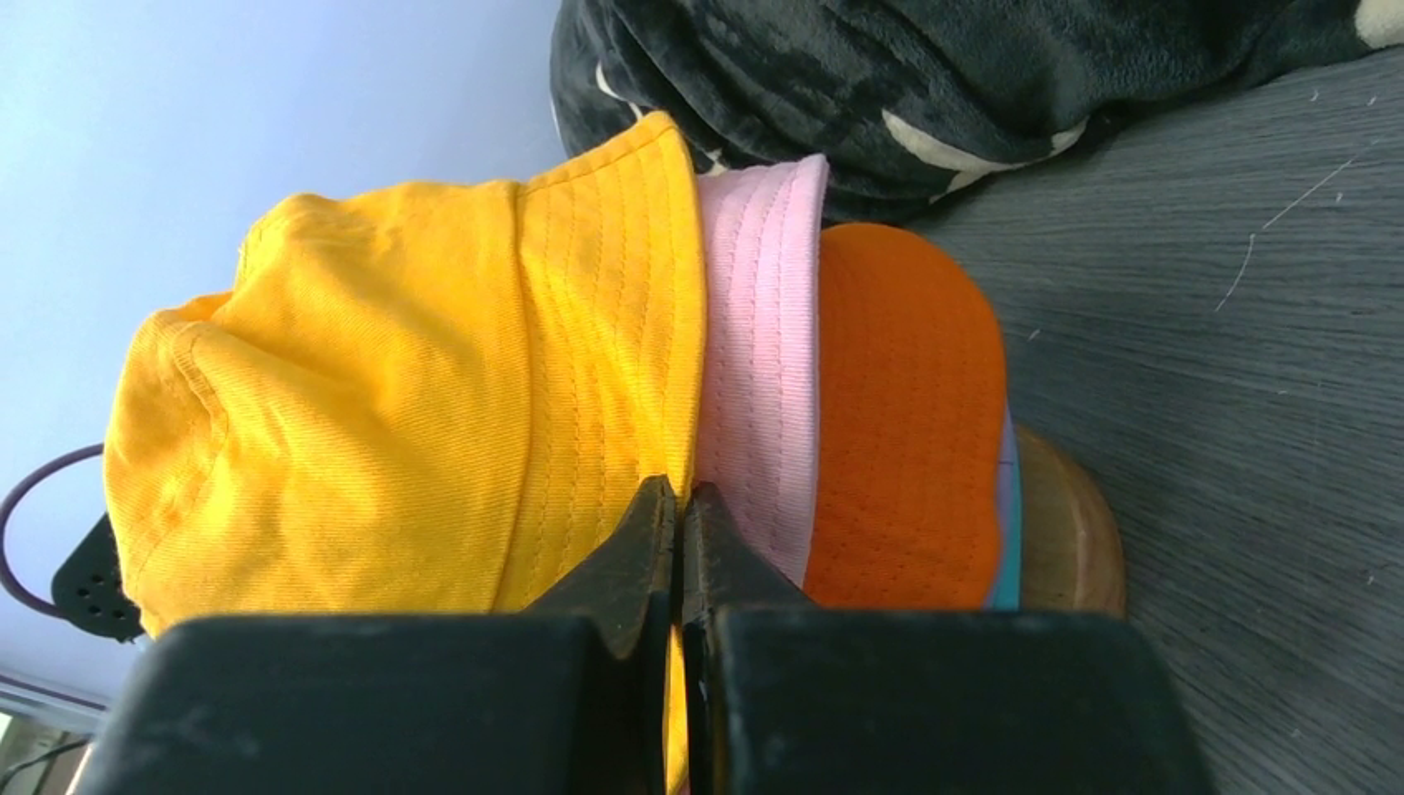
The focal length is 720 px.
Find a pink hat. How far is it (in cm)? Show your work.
Location: (762, 202)
Edges: (704, 367), (816, 370)
Apparent span = √((816 - 704)² + (370 - 367)²) = 112 px
Physical span ≈ 2.3 cm
Distance from the camera = focal length × physical span / apparent span = 720 × 2.3 / 112 = 14.8 cm
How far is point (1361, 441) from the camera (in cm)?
18.3
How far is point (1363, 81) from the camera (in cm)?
22.8
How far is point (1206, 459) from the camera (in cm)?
21.8
